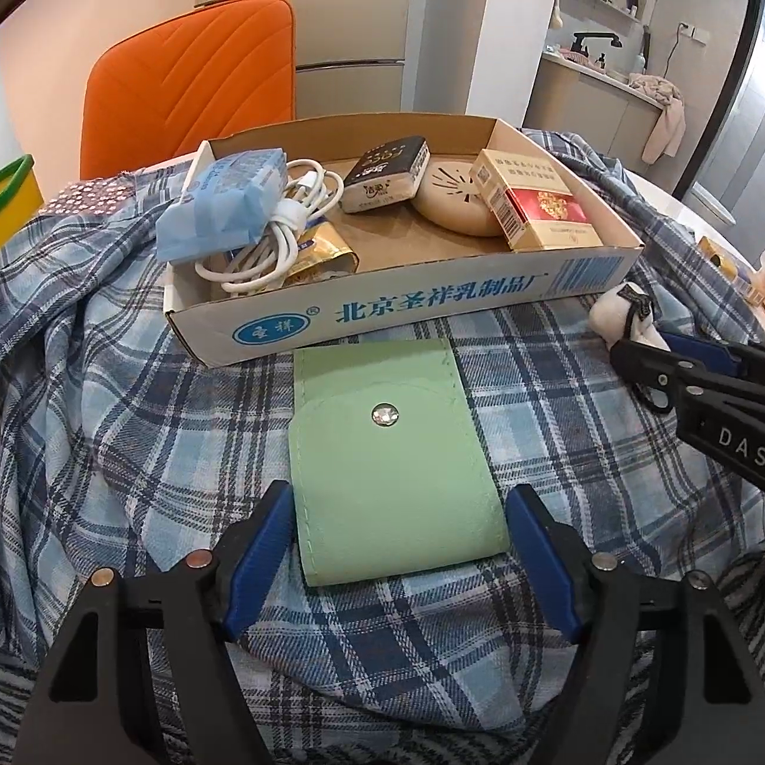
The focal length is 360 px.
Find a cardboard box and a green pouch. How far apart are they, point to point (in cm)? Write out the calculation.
Cardboard box: pixel (401, 306), depth ≈ 14.9 cm
Green pouch: pixel (389, 465), depth ≈ 12.4 cm
Gap across the image ≈ 6.1 cm
Depth gap = 14.9 - 12.4 = 2.5 cm
Distance = √(gap across the image² + depth gap²) = √(6.1² + 2.5²) = 6.6 cm
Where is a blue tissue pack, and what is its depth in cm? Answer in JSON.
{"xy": [224, 200], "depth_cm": 10.3}
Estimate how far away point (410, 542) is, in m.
0.109
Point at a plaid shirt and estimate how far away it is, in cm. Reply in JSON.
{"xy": [106, 412], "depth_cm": 11.4}
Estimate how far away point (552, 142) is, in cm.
31.3
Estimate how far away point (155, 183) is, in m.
0.221
